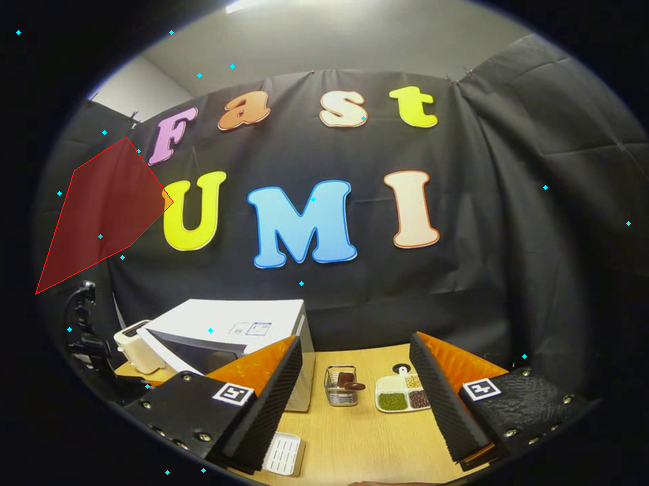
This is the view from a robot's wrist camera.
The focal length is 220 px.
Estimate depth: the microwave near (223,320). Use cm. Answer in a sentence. I'd estimate 48.0 cm.
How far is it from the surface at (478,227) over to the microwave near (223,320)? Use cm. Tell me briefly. roughly 89.2 cm
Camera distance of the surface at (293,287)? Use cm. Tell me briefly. Approximately 71.1 cm.
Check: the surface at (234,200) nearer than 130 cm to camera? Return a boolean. true
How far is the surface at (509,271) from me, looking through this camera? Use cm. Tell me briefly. Roughly 56.5 cm from the viewpoint.
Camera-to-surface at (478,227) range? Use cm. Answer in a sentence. It's 64.7 cm away.
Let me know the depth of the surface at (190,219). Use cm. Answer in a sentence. The camera is 70.6 cm from the surface at (190,219).
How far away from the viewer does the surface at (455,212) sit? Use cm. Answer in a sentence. The camera is 68.0 cm from the surface at (455,212).
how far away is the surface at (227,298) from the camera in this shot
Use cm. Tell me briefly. About 71.3 cm from the camera.
